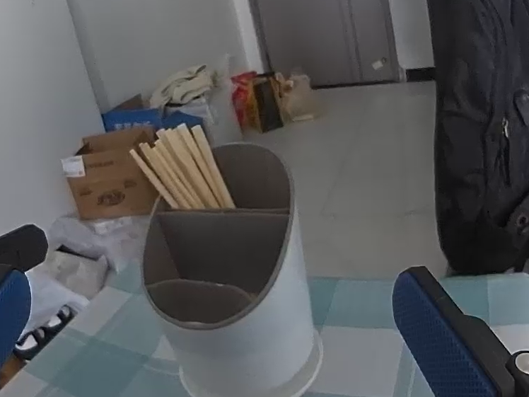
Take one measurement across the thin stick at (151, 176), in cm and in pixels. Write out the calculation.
Actual size ≈ 5.6 cm
Opposite edges: (130, 150), (177, 208)
Apparent size = √((177 - 130)² + (208 - 150)²) = 75 px
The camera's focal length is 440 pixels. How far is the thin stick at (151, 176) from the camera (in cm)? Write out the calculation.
Distance = focal length × actual size / apparent size = 440 × 5.6 / 75 = 32.9 cm
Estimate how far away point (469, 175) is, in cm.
46.1
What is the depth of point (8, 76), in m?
1.185
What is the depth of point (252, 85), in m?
2.066
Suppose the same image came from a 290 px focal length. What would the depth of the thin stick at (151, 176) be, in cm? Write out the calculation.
Distance = focal length × actual size / apparent size = 290 × 5.6 / 75 = 21.7 cm
